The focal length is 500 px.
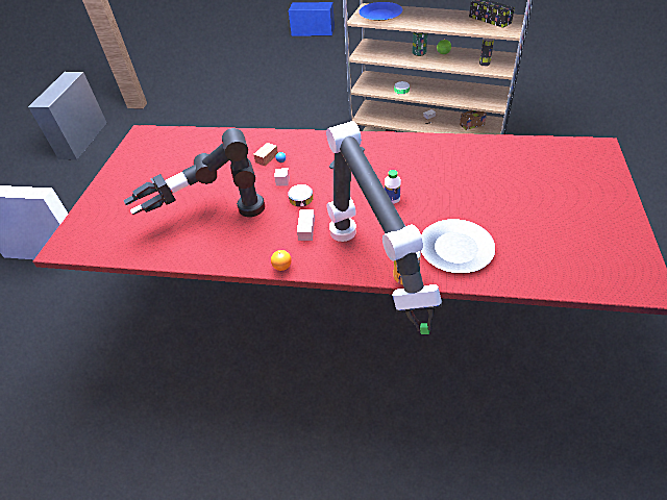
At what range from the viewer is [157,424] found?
196.7 centimetres

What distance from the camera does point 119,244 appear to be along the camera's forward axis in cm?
166.5

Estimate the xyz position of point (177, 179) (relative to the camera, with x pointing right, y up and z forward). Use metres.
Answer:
(-0.500, 0.226, 1.611)

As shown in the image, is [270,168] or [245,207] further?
[270,168]

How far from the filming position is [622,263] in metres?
1.459

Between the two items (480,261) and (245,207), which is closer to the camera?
(480,261)

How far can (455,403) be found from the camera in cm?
193.7

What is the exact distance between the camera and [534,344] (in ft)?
6.855

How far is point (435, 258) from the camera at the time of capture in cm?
150.7

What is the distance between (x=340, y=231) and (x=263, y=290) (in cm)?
92.1

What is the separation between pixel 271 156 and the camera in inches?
75.22

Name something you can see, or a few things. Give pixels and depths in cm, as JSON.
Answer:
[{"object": "bottle", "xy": [393, 185], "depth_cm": 164.8}, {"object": "can", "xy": [300, 195], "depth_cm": 171.5}, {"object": "box", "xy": [305, 225], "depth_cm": 160.5}]

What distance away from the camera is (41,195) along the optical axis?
2.286 meters

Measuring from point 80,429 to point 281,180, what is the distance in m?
1.266

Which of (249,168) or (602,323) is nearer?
(249,168)

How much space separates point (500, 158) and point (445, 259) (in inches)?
21.76

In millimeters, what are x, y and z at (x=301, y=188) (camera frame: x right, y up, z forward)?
(-110, 215, 1741)

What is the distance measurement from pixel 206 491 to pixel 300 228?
100.5cm
